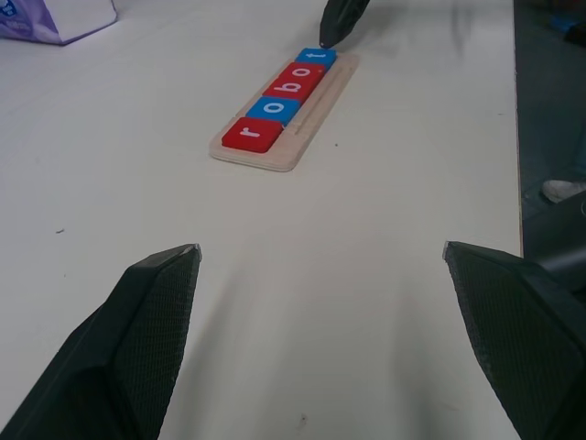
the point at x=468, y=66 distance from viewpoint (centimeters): 31.2
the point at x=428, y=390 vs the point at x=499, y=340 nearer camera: point at x=499, y=340
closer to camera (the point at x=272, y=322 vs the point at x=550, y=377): point at x=550, y=377
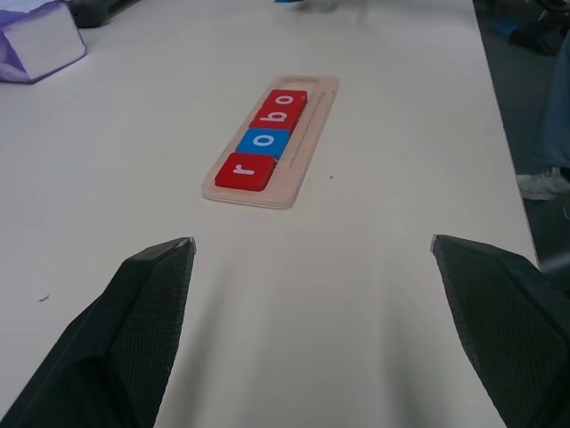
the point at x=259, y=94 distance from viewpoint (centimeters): 31.5
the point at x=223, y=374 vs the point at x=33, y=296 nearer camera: point at x=223, y=374
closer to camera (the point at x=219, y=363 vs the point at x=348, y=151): point at x=219, y=363
